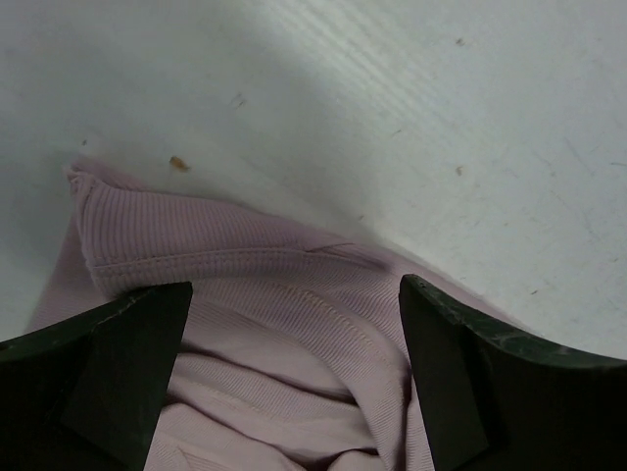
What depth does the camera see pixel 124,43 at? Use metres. about 0.108 m
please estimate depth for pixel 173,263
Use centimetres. about 12.0 cm
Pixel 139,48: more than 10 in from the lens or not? no
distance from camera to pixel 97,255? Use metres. about 0.113 m
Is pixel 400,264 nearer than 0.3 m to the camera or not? yes
